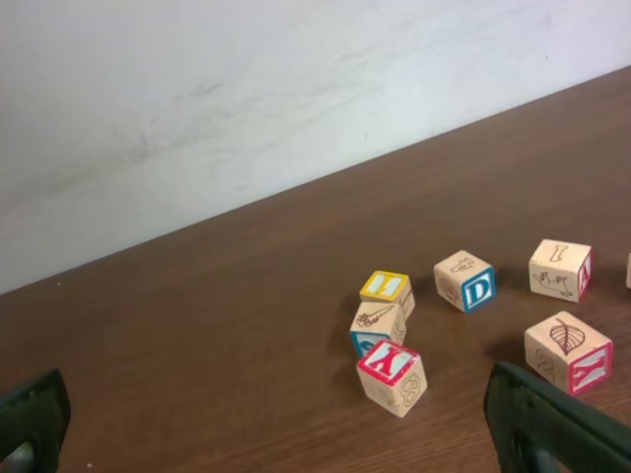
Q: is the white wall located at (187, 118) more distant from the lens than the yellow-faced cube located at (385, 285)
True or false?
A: true
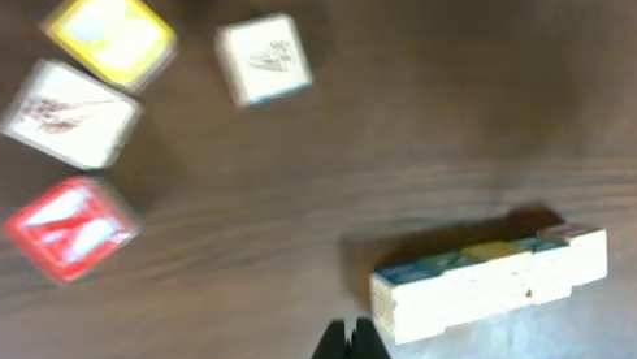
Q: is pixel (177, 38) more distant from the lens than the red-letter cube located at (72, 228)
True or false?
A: true
